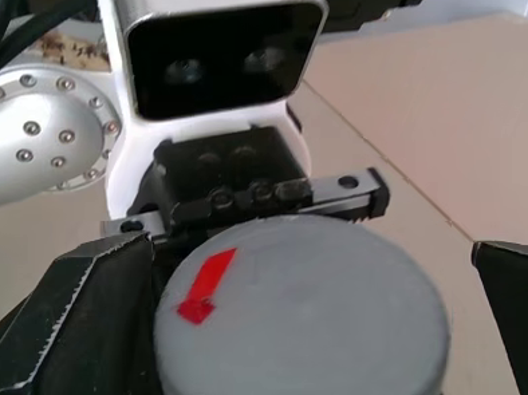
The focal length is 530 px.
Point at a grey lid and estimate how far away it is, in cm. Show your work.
Location: (311, 372)
Edge pixels: (158, 313), (442, 373)
Span in the image = √((442 - 158)² + (373 - 313)²) = 290 px
Physical span ≈ 4.6 cm
Depth = focal length × physical span / span in the image = 530 × 4.6 / 290 = 8.4 cm
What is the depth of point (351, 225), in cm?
10.6
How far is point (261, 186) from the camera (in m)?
0.133
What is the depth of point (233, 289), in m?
0.091
